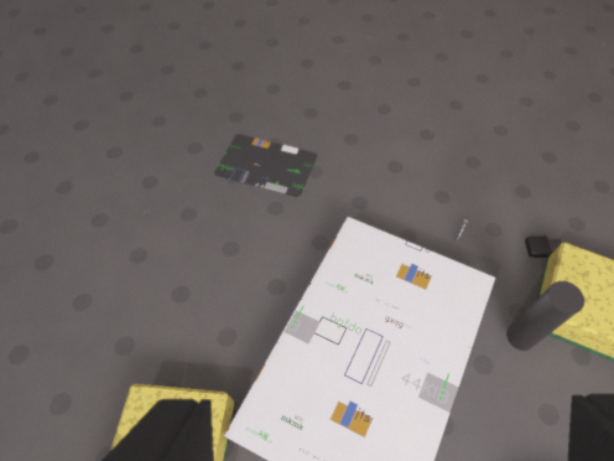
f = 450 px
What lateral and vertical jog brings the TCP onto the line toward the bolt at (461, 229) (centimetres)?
right by 9.3 / up by 0.6
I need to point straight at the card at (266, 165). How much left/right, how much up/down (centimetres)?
left by 8.2 / up by 6.2
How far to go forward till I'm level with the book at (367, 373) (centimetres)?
20.1
